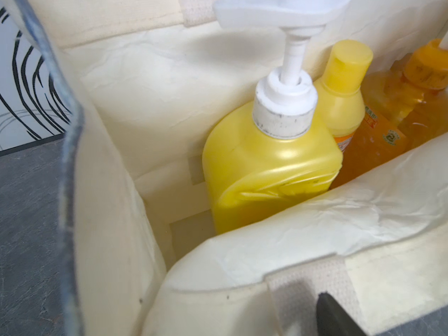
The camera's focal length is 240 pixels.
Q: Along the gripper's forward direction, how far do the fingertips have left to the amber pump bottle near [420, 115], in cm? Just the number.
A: 15.3
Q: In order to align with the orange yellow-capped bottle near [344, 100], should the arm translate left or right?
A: right
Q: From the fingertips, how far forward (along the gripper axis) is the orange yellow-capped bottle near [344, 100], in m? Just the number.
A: 0.117
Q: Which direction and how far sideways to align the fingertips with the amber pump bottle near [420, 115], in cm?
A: 16.4 to the right
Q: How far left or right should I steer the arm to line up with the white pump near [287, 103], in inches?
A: 0.9 to the right
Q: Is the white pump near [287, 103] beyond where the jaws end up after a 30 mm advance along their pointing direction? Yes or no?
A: Yes.
